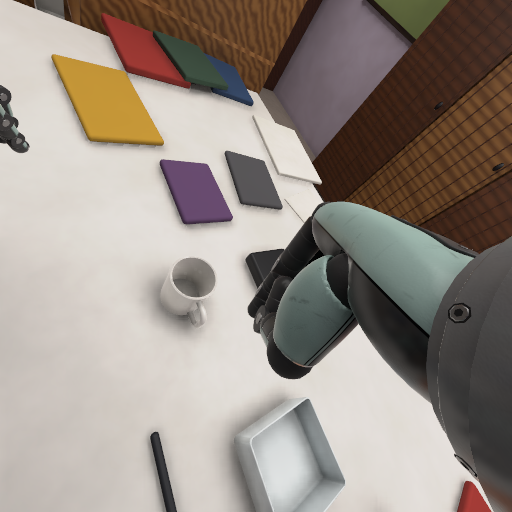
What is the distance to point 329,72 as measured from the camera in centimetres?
275.0

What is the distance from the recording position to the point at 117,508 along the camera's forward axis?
0.303 m

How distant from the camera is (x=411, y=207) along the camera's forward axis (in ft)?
6.276

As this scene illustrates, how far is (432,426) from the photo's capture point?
64.6 centimetres

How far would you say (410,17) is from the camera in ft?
6.767

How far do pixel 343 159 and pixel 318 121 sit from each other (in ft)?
3.119

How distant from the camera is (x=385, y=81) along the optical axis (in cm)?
194.7

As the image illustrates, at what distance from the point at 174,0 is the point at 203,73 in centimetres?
28.9

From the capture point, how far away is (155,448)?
34.0 centimetres

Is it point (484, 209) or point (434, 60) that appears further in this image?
point (434, 60)

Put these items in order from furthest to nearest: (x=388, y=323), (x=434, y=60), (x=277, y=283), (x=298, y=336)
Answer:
(x=434, y=60) → (x=277, y=283) → (x=298, y=336) → (x=388, y=323)

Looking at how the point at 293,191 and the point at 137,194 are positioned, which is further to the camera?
the point at 293,191

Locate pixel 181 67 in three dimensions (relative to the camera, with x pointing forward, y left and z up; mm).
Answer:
(845, 261, 661)

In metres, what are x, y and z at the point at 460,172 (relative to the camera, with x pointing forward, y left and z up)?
(1.657, -1.405, 0.574)

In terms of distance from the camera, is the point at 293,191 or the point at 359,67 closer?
the point at 293,191

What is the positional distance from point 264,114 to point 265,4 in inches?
16.61

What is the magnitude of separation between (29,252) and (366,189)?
2321 mm

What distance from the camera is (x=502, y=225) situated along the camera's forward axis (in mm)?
1530

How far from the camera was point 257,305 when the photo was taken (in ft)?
0.573

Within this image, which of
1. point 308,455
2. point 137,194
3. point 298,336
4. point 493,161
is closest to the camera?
point 298,336

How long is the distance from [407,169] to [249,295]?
1964 mm

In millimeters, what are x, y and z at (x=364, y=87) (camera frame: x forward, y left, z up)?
(2472, -1112, 1726)

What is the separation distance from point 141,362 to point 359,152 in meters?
2.388
